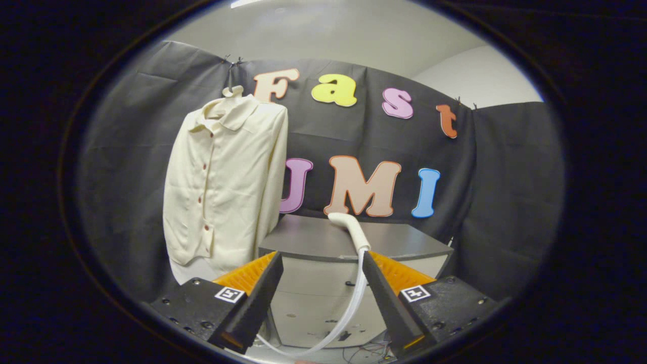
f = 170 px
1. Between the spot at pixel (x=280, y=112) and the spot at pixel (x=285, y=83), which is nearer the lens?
spot at pixel (x=280, y=112)
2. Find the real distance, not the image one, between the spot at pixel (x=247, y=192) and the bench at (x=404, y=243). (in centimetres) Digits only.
44.0
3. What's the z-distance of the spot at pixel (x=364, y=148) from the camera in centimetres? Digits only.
75.0
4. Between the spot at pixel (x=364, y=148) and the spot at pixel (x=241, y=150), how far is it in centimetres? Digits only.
55.8
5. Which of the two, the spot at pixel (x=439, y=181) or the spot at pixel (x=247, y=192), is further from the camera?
spot at pixel (x=439, y=181)
